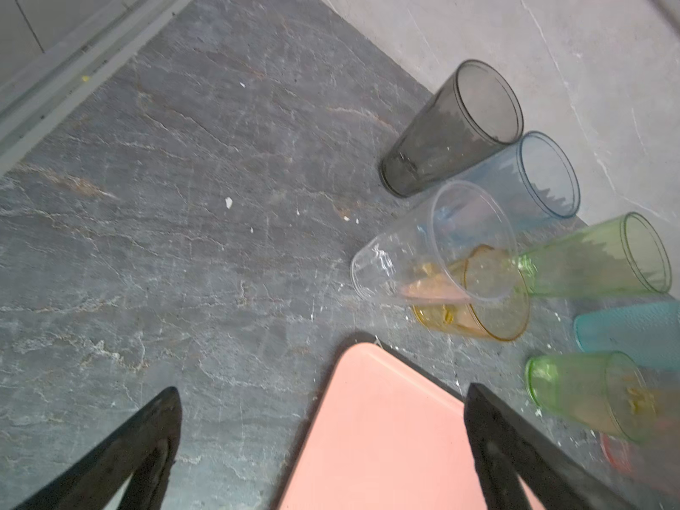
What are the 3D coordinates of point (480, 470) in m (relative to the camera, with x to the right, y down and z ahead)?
(0.042, 0.061, 0.093)

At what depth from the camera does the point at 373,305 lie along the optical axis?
321mm

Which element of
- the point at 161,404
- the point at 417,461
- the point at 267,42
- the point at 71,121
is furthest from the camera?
the point at 267,42

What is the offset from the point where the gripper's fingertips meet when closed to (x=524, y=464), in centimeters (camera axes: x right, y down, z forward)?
(5.0, 0.0, -2.4)

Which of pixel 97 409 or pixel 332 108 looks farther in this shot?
pixel 332 108

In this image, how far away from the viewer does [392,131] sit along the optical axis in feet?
1.304

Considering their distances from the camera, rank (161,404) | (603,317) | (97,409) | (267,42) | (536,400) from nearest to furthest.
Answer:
1. (161,404)
2. (97,409)
3. (267,42)
4. (536,400)
5. (603,317)

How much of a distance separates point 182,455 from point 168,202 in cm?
19.4

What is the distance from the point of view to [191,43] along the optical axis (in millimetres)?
295

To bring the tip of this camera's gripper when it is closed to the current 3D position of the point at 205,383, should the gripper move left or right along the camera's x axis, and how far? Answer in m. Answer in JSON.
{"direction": "left", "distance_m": 0.105}

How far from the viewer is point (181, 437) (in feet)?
0.722

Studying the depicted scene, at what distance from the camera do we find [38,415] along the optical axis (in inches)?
7.39

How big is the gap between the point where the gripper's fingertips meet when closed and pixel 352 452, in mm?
215

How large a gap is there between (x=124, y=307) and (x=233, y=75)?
250mm

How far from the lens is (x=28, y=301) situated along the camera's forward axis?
196mm

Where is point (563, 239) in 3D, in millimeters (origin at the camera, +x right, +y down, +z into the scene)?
(276, -19, 369)

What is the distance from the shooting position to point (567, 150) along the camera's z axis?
48.9cm

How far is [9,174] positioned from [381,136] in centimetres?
37.2

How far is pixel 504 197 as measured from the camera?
0.912 ft

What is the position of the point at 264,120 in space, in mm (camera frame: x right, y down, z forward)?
(-85, -143, 313)

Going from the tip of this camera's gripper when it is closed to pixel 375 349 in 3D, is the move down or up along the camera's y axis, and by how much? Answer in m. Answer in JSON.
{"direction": "down", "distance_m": 0.043}

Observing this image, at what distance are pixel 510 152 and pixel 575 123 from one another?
0.289 m

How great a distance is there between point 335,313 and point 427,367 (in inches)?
4.95

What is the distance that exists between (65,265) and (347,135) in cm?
30.7

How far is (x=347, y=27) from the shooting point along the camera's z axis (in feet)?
1.332

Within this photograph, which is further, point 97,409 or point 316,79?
point 316,79
